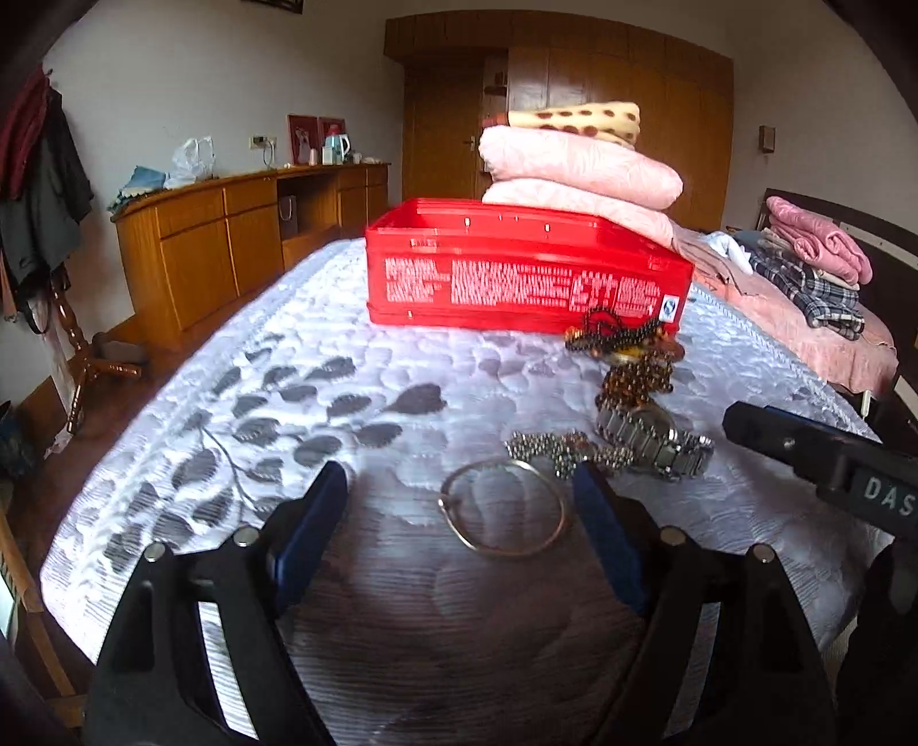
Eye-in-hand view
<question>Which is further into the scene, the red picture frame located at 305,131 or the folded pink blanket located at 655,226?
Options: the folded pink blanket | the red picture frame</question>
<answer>the red picture frame</answer>
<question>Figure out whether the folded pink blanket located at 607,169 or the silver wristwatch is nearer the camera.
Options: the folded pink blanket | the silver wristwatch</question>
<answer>the silver wristwatch</answer>
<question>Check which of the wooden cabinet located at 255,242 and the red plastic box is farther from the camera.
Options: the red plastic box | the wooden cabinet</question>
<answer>the wooden cabinet</answer>
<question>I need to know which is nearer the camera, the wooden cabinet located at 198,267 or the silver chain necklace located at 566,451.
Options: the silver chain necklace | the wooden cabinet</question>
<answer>the silver chain necklace</answer>
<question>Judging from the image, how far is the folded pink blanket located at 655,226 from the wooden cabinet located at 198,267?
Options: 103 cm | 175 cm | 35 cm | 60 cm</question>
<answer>175 cm</answer>
